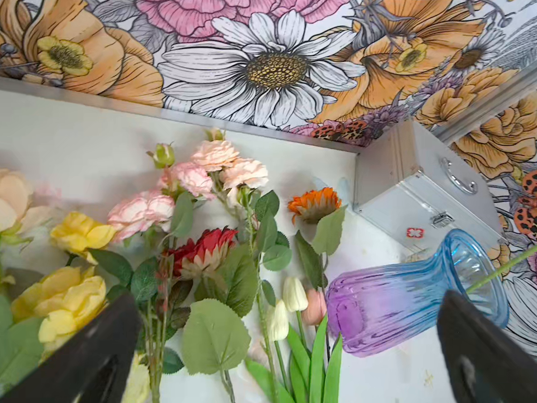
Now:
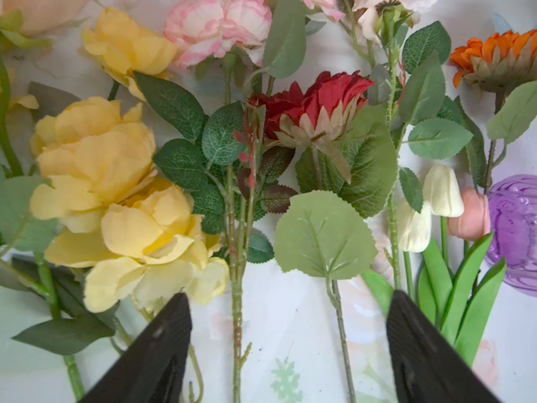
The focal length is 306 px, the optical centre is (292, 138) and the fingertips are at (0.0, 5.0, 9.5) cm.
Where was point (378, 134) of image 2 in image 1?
[245, 262]
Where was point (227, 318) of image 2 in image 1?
out of view
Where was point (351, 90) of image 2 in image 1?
[222, 237]
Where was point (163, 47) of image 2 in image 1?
[108, 231]
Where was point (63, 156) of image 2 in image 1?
[54, 302]
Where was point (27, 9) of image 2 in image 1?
[24, 221]
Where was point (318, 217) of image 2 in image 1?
[209, 319]
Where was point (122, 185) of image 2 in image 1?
[89, 313]
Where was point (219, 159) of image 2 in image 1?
[142, 296]
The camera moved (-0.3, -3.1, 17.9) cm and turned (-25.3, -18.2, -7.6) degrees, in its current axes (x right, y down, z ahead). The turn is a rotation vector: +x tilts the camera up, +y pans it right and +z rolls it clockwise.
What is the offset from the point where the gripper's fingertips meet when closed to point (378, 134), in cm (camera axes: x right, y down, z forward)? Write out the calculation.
Same point in image 1: (245, 262)
Lens distortion: small
Without the rotation = (245, 262) rotated by (25.3, 18.2, 7.6) degrees = (338, 120)
Parallax in x = 338 − 378 = -40 px
Pixels from centre = 338 − 292 = 46 px
Depth = (focal length × move right − pixels from centre × move ahead) ÷ parallax = (306 × (-0.3) − 46 × 17.9) ÷ (-40) = (-91.8 − 823.4) ÷ (-40) = -915.2 ÷ (-40) = 22.9 cm
Right of the camera = (x − centre x) × depth ÷ focal length = (378 − 292) × 22.9 ÷ 306 = 6.4 cm
Down from the camera = (y − centre y) × depth ÷ focal length = (134 − 138) × 22.9 ÷ 306 = -0.3 cm
Offset = (right, down, depth) − fingertips = (6.4, -0.3, 22.9) − (0.0, 5.0, 9.5) = (6.4, -5.3, 13.4) cm
Is that point where the fingertips would close? no
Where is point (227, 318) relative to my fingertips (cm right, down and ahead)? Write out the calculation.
Same point in image 1: out of view, so can't triangulate
Depth by eye ≈ 21.3 cm
Right of the camera ≈ -4.6 cm
Down from the camera ≈ 11.8 cm
Offset = (right, down, depth) − fingertips = (-4.6, 11.8, 21.3) − (0.0, 5.0, 9.5) = (-4.6, 6.8, 11.8) cm
Is that point where the fingertips would close? no
